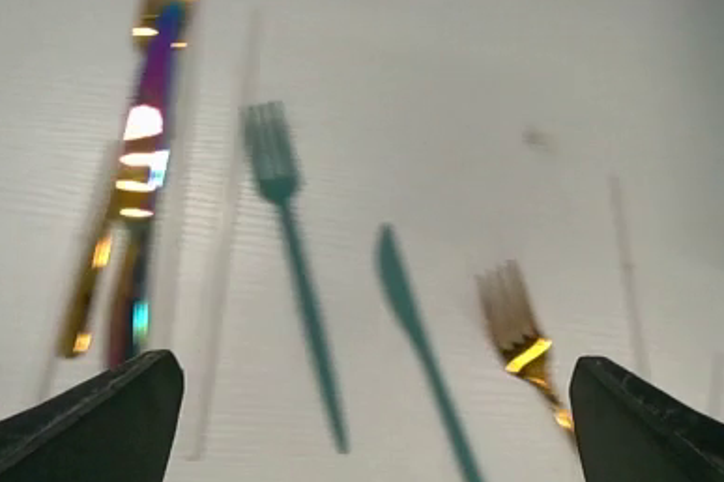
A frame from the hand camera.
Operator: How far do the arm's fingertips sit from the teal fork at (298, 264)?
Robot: 8.9 in
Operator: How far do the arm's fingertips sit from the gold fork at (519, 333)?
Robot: 9.7 in
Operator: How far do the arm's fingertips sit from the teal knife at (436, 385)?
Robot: 9.1 in
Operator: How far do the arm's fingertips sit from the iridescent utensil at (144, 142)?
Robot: 10.2 in
